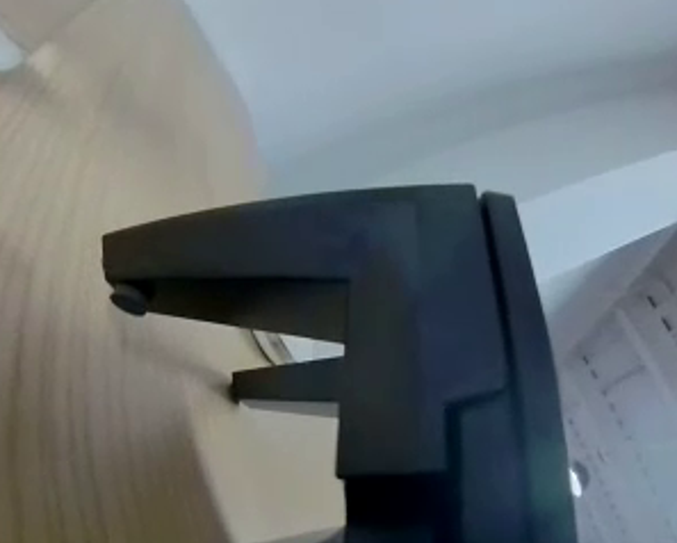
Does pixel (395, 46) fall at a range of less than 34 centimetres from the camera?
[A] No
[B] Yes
[A] No
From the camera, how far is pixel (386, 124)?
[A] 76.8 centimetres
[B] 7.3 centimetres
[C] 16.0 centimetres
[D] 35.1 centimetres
[A] 76.8 centimetres
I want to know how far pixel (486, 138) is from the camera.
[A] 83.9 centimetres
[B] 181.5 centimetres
[A] 83.9 centimetres
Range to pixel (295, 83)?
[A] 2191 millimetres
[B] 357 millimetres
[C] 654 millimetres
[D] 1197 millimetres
[C] 654 millimetres
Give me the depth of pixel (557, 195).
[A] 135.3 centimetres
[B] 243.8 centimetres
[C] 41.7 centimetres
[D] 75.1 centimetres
[D] 75.1 centimetres
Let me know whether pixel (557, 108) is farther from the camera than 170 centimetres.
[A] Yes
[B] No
[B] No
